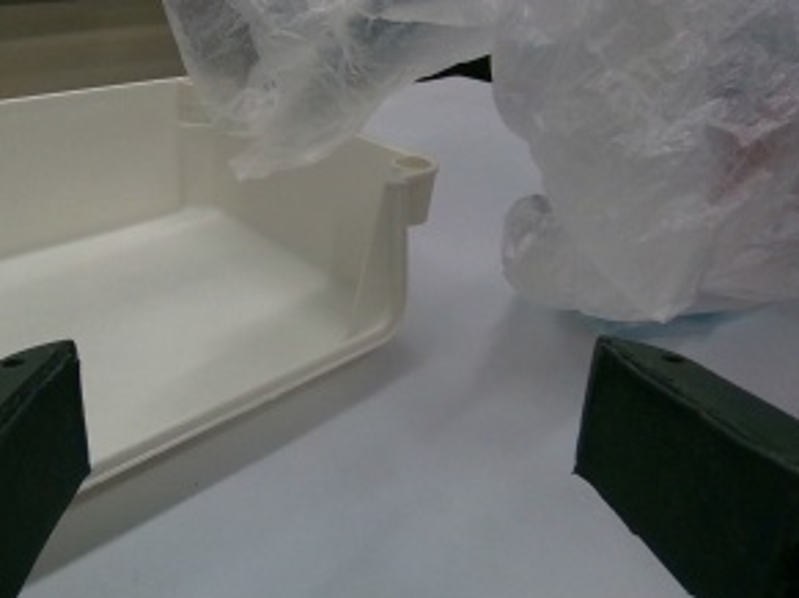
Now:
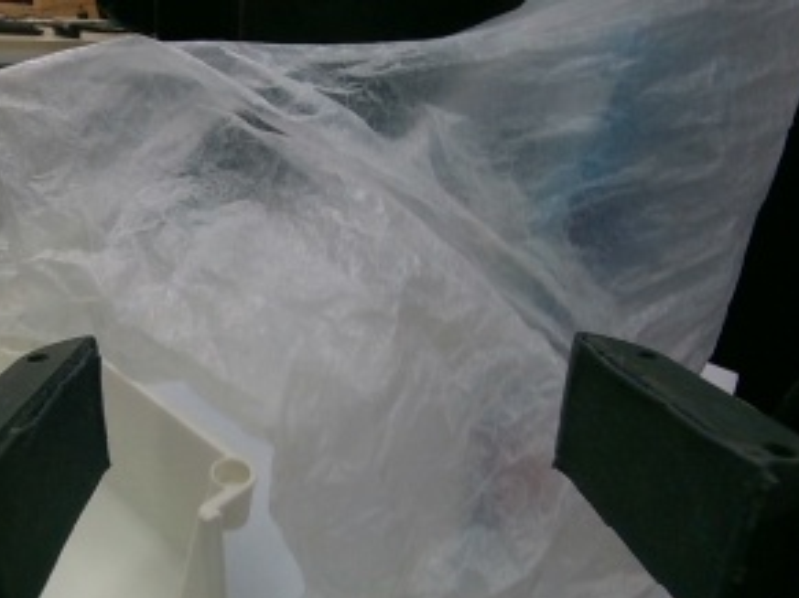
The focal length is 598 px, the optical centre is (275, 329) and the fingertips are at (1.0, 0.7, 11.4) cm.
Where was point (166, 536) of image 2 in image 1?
[334, 274]
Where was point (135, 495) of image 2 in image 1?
[304, 240]
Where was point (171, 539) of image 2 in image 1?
[340, 275]
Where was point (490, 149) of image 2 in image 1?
out of view
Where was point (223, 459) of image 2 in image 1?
[403, 156]
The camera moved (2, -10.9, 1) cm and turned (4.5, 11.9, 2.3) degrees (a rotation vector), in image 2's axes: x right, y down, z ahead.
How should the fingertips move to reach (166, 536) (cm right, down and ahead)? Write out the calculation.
In image 1: (334, 274)
Lens distortion: small
With the camera's turn undone = (334, 274) rotated by (-4.5, -11.9, -2.3) degrees = (208, 321)
Shift in y = 321 - 536 = -215 px
Pixels from centre = 321 - 329 = -8 px
Depth = (focal length × move down - pixels from centre × move ahead) / shift = (598 × (-10.9) - (-8) × 1) / (-215) = (-6518.2 - (-8)) / (-215) = -6510.2 / (-215) = 30.3 cm
Right of the camera = (x - centre x) × depth / focal length = (166 - 275) × 30.3 / 598 = -5.5 cm
Down from the camera = (y - centre y) × depth / focal length = (536 - 329) × 30.3 / 598 = 10.5 cm
From the fingertips = (right, down, depth) - fingertips = (-5.5, 10.5, 30.3) - (1.0, 0.7, 11.4) = (-6.5, 9.8, 18.9) cm
Between the fingers? no
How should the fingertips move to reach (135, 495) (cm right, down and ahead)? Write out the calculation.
In image 1: (304, 240)
Lens distortion: small
With the camera's turn undone = (304, 240) rotated by (-4.5, -11.9, -2.3) degrees = (177, 288)
Shift in y = 288 - 495 = -207 px
Pixels from centre = 288 - 329 = -41 px
Depth = (focal length × move down - pixels from centre × move ahead) / shift = (598 × (-10.9) - (-41) × 1) / (-207) = (-6518.2 - (-41)) / (-207) = -6477.2 / (-207) = 31.3 cm
Right of the camera = (x - centre x) × depth / focal length = (135 - 275) × 31.3 / 598 = -7.3 cm
Down from the camera = (y - centre y) × depth / focal length = (495 - 329) × 31.3 / 598 = 8.7 cm
From the fingertips = (right, down, depth) - fingertips = (-7.3, 8.7, 31.3) - (1.0, 0.7, 11.4) = (-8.3, 8.0, 19.9) cm
Between the fingers? no
